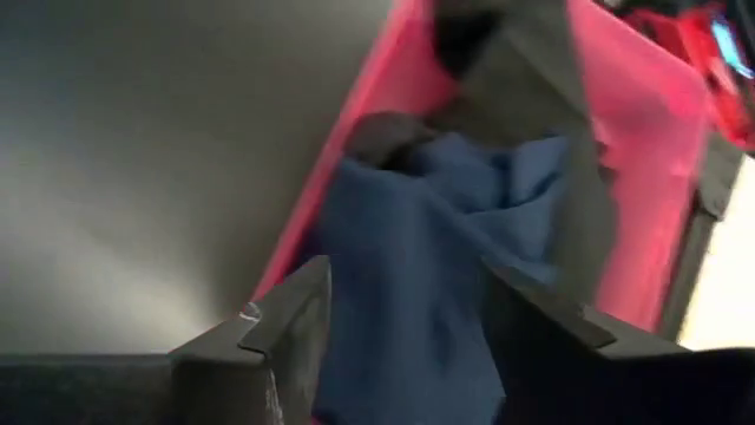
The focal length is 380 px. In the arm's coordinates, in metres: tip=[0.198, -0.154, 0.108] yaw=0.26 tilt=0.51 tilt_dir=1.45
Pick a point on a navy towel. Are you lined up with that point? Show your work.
Navy towel: pixel (413, 236)
Where the gripper would land: (389, 269)
Error right in the image ~ 0.008 m
Error up in the image ~ 0.011 m
Image right, in the arm's axes = (cos(yaw), sin(yaw)) = (cos(0.26), sin(0.26)) = (0.966, 0.257)
Image up, in the arm's axes = (-sin(yaw), cos(yaw)) = (-0.257, 0.966)
Move = error right * image right + error up * image up = 0.008 * (0.966, 0.257) + 0.011 * (-0.257, 0.966) = (0.005, 0.013) m
Target = tip + move = (0.198, -0.154) + (0.005, 0.013) = (0.203, -0.141) m
Distance to move = sqrt(0.005**2 + 0.013**2) = 0.014 m
Lined up (within 0.02 m)? 0.014 < 0.02, so yes
